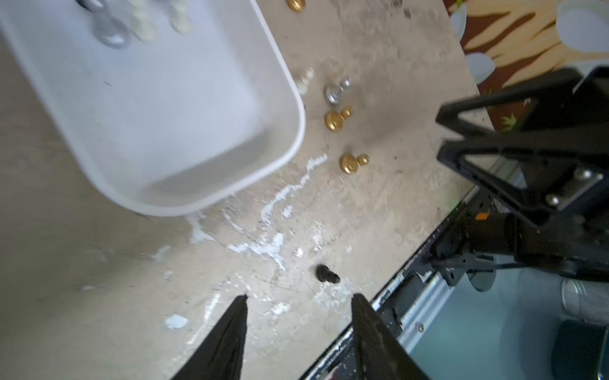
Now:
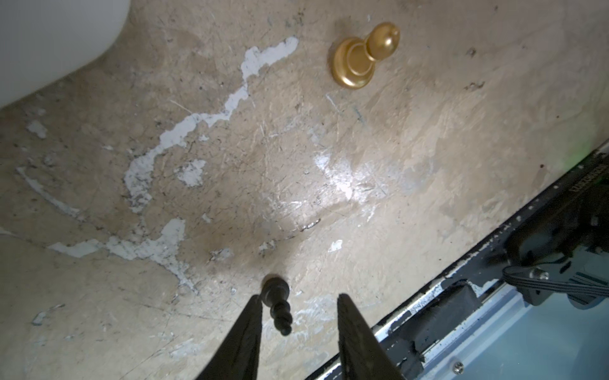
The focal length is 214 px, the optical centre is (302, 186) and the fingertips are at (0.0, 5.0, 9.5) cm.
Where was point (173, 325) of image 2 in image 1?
[274, 293]
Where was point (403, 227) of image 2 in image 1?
[379, 240]
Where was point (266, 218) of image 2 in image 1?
[317, 234]
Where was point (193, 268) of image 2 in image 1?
[285, 259]
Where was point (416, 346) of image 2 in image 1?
[396, 311]
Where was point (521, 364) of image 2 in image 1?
[454, 327]
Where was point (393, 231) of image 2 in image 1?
[374, 241]
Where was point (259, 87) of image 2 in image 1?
[313, 174]
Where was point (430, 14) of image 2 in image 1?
[376, 143]
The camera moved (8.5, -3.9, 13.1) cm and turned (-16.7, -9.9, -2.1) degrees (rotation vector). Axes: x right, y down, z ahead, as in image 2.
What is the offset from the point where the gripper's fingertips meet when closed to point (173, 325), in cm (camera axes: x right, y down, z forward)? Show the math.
Same point in image 1: (274, 293)
Lens distortion: small
Without the rotation = (274, 293) rotated by (16.7, 9.9, 2.1) degrees = (310, 222)
Shift in x = 310 - 173 = 137 px
Pixels from centre = 310 - 302 = 8 px
Depth = (focal length · move right - pixels from centre · move ahead) / shift = (214 · 8.5 - 8 · 13.1) / 137 = (1819 - 104.8) / 137 = 1714.2 / 137 = 12.5 cm
Right of the camera ≈ -7.5 cm
Down from the camera ≈ 7.6 cm
Offset = (right, down, depth) - fingertips = (-7.5, 7.6, 12.5) - (0.0, 5.0, 9.5) = (-7.5, 2.6, 3.0) cm
If I closed now, would that point be between the fingertips? no
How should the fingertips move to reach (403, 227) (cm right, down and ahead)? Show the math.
Same point in image 1: (379, 240)
Lens distortion: small, but non-square pixels can throw off triangulation
Depth ≈ 15.5 cm
Right of the camera ≈ 7.4 cm
Down from the camera ≈ 2.8 cm
Offset = (right, down, depth) - fingertips = (7.4, 2.8, 15.5) - (0.0, 5.0, 9.5) = (7.4, -2.2, 6.0) cm
If I closed now, would that point be between the fingertips? no
